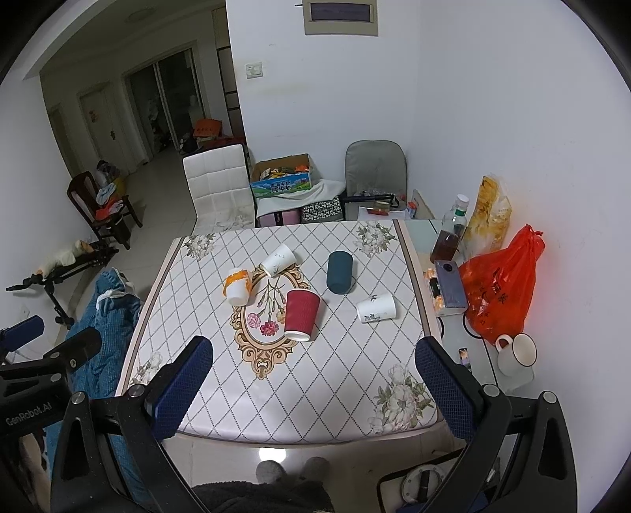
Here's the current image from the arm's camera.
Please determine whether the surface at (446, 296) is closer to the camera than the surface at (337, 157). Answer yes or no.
yes

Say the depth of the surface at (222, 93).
approximately 118.5 inches

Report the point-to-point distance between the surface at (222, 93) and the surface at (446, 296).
approximately 165.0 inches

